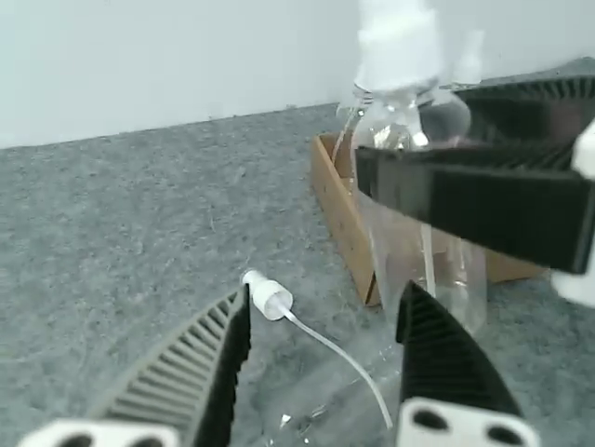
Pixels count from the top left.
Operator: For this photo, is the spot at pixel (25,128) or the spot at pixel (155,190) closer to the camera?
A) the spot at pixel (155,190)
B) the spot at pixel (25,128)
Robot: A) the spot at pixel (155,190)
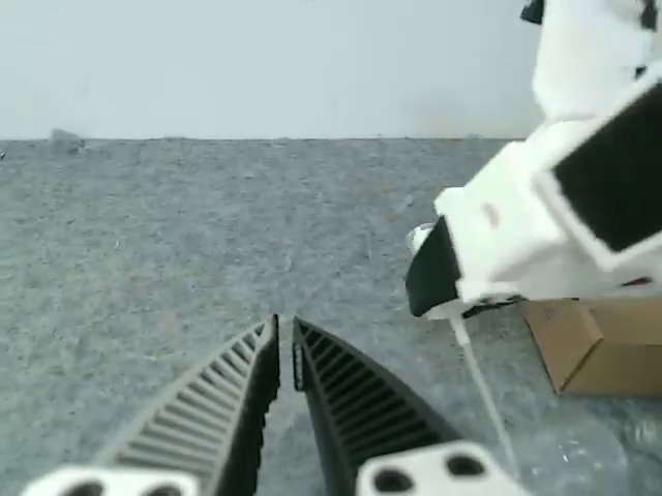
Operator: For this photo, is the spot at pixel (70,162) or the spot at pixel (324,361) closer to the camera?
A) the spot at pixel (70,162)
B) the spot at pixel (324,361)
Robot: B) the spot at pixel (324,361)
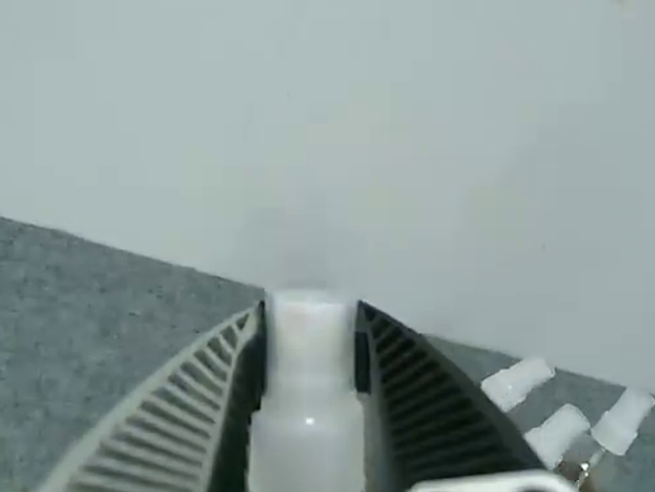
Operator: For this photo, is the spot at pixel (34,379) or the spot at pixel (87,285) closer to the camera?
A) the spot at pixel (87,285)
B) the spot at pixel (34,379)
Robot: B) the spot at pixel (34,379)
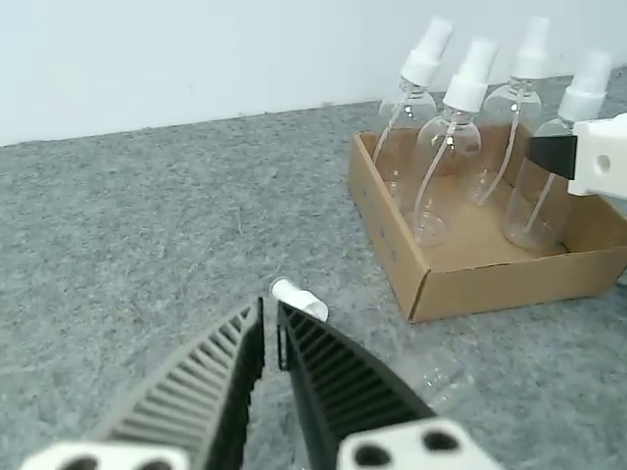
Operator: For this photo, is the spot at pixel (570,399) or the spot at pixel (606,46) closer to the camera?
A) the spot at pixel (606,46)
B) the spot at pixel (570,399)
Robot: B) the spot at pixel (570,399)
